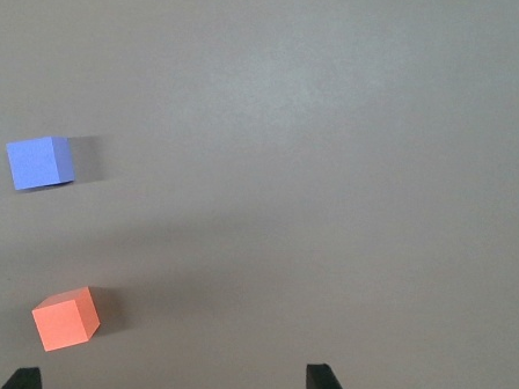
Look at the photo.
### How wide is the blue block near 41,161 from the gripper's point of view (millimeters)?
It measures about 78 mm.

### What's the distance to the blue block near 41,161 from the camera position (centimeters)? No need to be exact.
I'd estimate 56 cm.

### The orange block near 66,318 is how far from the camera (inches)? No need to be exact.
Approximately 23 in.

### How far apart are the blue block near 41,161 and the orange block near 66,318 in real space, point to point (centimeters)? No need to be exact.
About 21 cm, straight-line.

